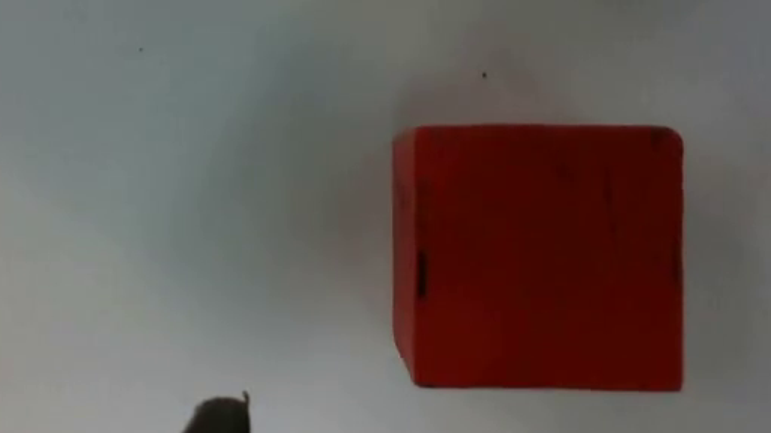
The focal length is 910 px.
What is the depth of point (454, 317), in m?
0.170
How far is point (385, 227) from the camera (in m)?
0.220
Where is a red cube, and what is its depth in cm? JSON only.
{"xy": [538, 263], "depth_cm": 17.0}
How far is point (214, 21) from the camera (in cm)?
22.1
